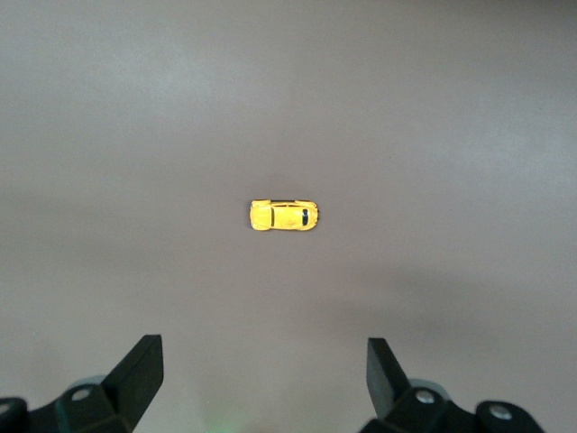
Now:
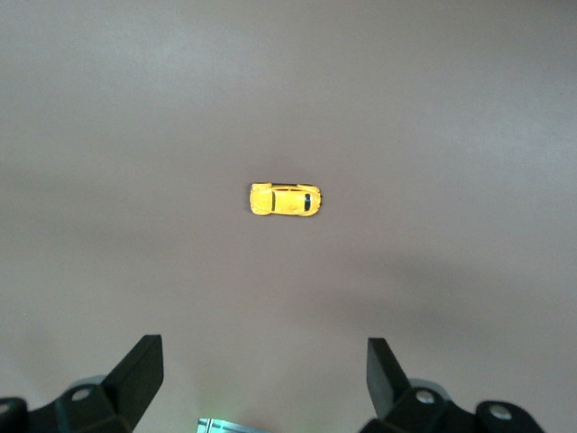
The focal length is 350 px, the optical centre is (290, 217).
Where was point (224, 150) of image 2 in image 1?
[224, 169]
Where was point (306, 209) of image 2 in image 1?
[304, 224]
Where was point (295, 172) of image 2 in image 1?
[292, 189]
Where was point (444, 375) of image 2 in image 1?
[443, 382]
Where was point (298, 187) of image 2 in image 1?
[296, 203]
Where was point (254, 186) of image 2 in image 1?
[254, 203]
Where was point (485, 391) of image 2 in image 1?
[485, 392]
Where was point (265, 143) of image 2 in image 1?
[263, 162]
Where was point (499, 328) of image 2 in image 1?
[495, 334]
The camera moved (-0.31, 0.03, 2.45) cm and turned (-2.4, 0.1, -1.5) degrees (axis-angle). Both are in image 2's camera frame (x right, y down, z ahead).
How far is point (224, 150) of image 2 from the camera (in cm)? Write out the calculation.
Same point in image 1: (224, 169)
Lens distortion: small
With the camera's turn undone = (224, 169) rotated by (2.4, -0.1, 1.5) degrees = (224, 152)
Shift in y = 152 - 150 = 2 px, too small to triangulate
Depth by eye ≈ 53.6 cm
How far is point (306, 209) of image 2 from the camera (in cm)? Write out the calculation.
Same point in image 1: (304, 224)
Lens distortion: small
With the camera's turn undone = (304, 224) rotated by (2.4, -0.1, 1.5) degrees = (303, 210)
Shift in x = 303 - 306 = -3 px, too small to triangulate
Depth by eye ≈ 51.5 cm
